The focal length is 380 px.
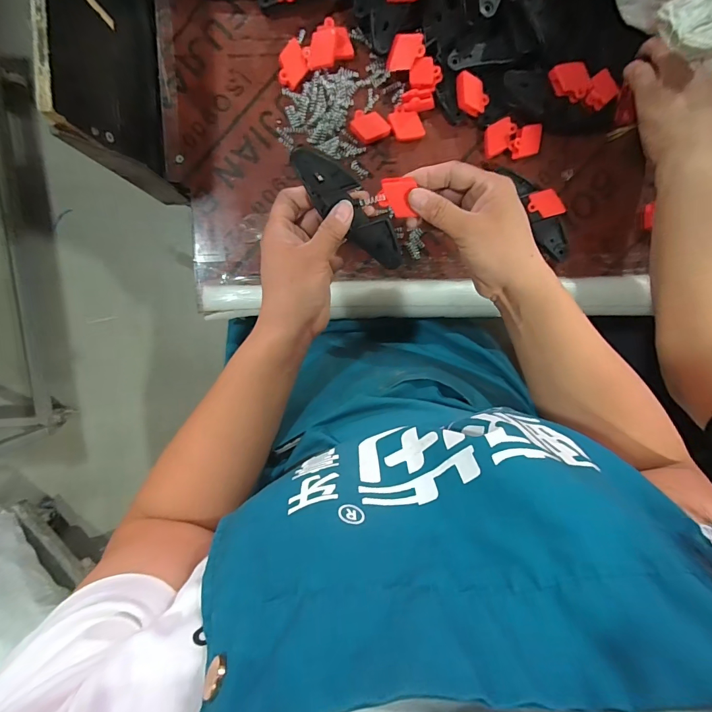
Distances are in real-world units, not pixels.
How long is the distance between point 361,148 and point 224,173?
16.2 centimetres

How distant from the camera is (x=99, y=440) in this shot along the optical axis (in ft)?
4.112

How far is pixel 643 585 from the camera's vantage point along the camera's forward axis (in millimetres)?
141

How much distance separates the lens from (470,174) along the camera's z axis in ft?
0.988

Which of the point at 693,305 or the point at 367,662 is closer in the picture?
the point at 367,662

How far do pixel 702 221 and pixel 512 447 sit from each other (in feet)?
1.128

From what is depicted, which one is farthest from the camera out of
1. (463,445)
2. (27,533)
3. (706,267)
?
(27,533)

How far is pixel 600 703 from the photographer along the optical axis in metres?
0.118

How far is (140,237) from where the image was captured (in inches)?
46.70

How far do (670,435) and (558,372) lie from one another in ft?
0.334

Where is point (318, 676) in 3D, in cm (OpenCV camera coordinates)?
(-1.2, 10.2, 11.9)

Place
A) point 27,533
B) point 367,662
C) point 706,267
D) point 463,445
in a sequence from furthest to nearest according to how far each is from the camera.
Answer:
1. point 27,533
2. point 706,267
3. point 463,445
4. point 367,662

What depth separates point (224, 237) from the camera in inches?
17.66

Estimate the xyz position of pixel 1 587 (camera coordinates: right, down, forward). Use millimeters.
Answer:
(-882, 575, 940)

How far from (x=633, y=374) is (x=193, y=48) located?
55.4 centimetres

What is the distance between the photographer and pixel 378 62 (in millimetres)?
418

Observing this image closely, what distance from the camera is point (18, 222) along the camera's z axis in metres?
1.058

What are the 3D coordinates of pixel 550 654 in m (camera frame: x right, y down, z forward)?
(0.067, 0.103, 0.130)

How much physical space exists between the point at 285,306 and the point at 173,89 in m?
0.330

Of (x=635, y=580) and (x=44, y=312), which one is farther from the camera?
(x=44, y=312)

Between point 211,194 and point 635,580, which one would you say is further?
point 211,194

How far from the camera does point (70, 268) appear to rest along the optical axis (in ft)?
3.782

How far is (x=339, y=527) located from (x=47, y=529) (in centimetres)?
142.1
